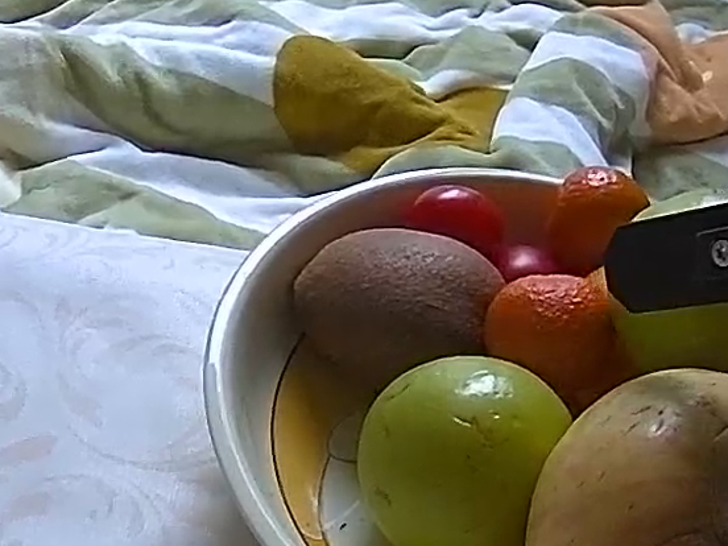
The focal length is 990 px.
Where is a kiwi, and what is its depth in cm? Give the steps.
Pixel: (385, 302)
Edge pixels: (305, 335), (491, 262)
Apparent size = √((491 − 305)² + (335 − 262)²) = 200 px
Actual size ≈ 5.7 cm
Distance = focal length × actual size / apparent size = 990 × 5.7 / 200 = 28.2 cm
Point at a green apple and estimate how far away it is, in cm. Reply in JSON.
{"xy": [459, 439], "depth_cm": 22.1}
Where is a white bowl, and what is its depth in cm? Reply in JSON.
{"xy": [253, 319], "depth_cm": 27.7}
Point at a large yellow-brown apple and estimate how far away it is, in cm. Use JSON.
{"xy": [694, 492], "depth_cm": 16.7}
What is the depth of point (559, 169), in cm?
59.0
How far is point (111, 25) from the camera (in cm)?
76.6
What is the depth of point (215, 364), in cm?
25.4
